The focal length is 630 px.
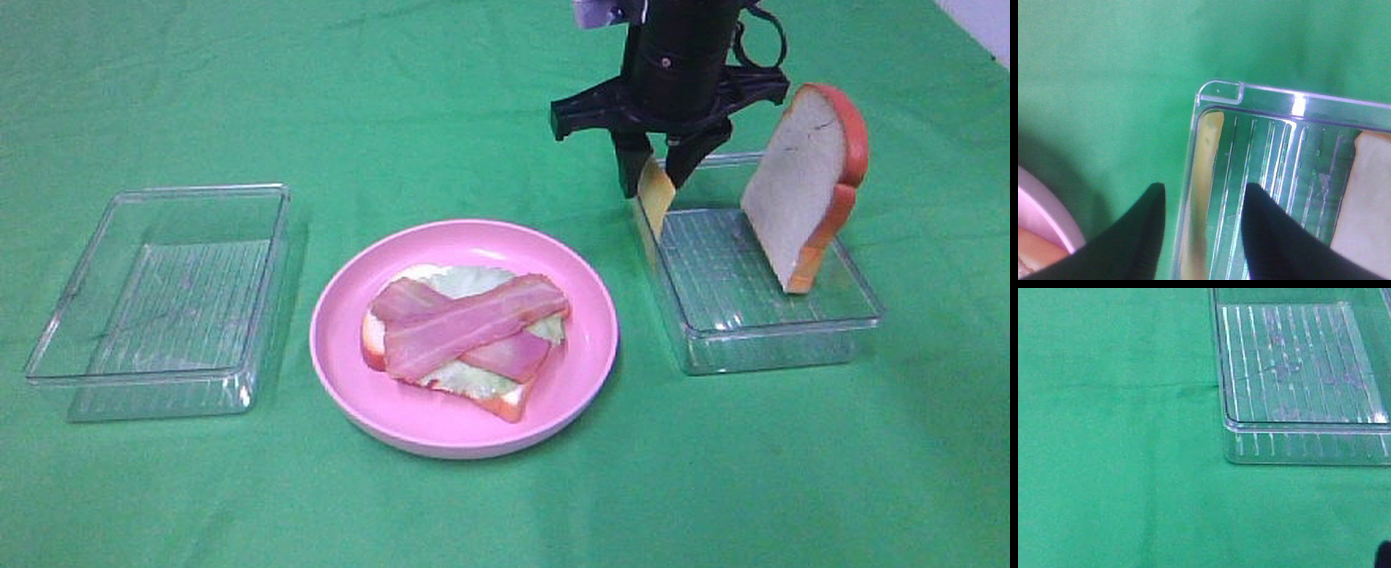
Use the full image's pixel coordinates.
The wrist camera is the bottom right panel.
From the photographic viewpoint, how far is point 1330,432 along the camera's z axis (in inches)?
16.37

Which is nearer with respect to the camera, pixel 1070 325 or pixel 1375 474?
pixel 1375 474

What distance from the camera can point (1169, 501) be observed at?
1.384 feet

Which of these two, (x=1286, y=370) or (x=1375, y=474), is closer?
(x=1375, y=474)

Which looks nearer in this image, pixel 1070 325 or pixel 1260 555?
pixel 1260 555

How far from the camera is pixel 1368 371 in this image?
514 millimetres

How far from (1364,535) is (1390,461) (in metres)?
0.064

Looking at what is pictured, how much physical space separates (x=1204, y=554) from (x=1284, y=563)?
4.9 centimetres

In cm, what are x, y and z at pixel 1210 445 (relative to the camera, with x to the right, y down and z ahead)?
(0.4, 1.2, 45.5)

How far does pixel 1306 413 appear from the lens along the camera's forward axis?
0.482 m

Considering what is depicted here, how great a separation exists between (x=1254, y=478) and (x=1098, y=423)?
0.390 ft

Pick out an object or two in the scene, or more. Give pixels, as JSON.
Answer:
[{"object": "empty clear tray", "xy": [1322, 357]}]

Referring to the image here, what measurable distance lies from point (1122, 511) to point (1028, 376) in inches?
5.75

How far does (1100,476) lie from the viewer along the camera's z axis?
16.90 inches

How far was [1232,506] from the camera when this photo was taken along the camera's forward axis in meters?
0.424

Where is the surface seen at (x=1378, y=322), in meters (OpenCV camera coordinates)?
(0.133, -0.081, 0.512)

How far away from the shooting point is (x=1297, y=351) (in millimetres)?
524

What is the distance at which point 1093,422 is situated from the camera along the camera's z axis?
459 millimetres
